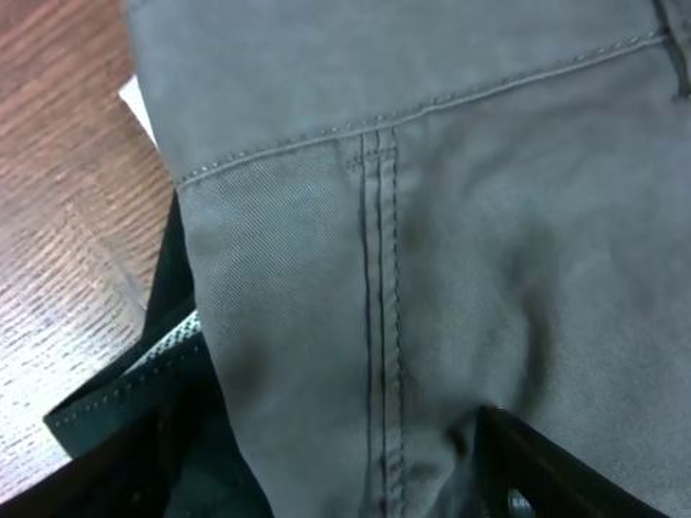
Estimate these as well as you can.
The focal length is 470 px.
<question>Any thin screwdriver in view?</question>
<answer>No.</answer>
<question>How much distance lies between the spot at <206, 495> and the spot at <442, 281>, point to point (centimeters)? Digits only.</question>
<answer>7.1</answer>
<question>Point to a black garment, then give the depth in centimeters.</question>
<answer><120, 396>, 10.2 centimeters</answer>
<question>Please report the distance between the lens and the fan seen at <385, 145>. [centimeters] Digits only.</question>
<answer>Not in this picture.</answer>
